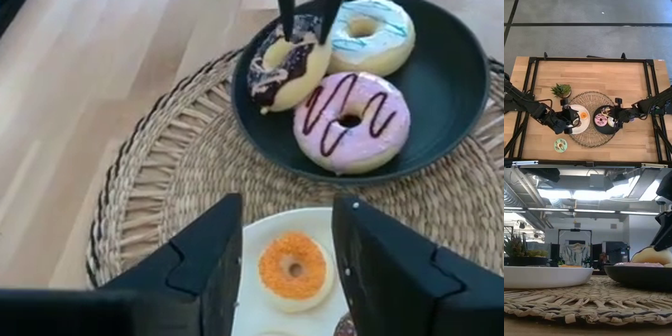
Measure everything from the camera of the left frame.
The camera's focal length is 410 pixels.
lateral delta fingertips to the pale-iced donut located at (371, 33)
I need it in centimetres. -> right: 10
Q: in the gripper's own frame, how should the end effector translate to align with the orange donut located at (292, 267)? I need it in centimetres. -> right: 2, then down: 11
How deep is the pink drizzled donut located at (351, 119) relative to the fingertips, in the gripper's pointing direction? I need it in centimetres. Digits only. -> 20
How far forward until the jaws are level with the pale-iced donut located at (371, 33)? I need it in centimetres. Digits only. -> 26
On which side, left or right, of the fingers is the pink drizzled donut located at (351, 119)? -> right
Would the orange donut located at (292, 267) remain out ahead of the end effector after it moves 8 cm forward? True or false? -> true
